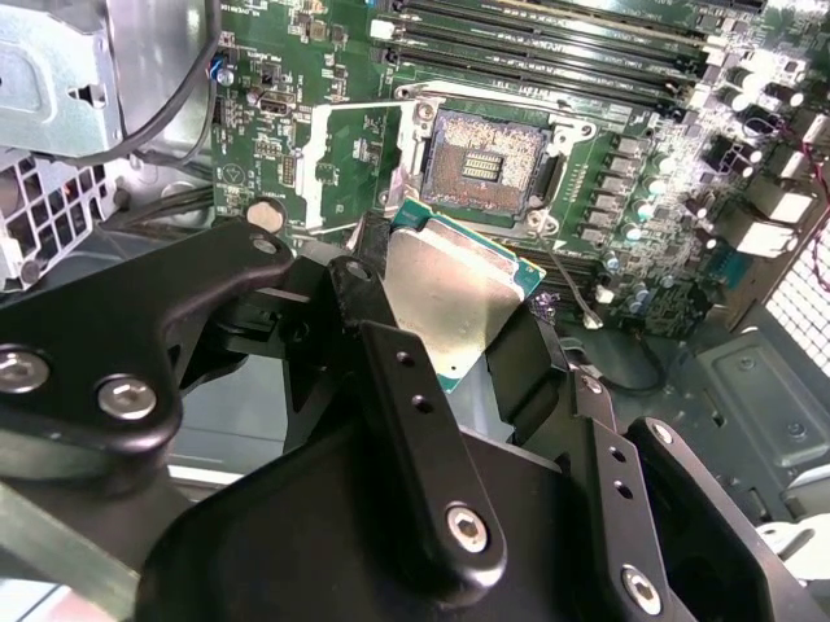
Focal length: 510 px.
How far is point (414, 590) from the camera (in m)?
0.061
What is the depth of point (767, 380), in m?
0.250
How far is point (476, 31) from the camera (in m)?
0.233
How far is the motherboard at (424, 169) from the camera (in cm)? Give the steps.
Real span ≈ 30.7 cm
Opposite edges: (215, 169), (813, 169)
Apparent span = 813 − 215 = 598 px
Depth = focal length × real span ÷ apparent span = 510 × 30.7 ÷ 598 = 26.2 cm
